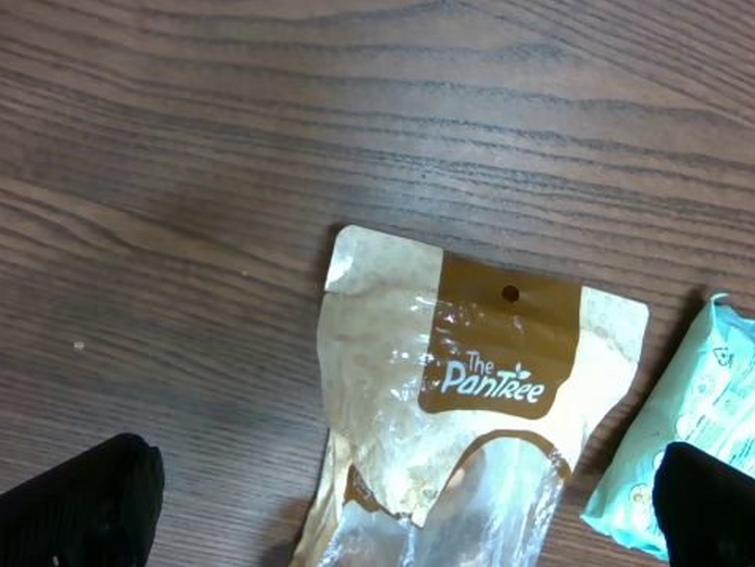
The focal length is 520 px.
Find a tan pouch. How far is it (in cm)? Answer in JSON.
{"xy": [477, 353], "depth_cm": 20.6}
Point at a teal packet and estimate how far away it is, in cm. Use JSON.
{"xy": [738, 393], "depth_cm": 23.5}
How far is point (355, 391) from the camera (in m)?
0.204
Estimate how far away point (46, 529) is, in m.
0.069
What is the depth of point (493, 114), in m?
0.219
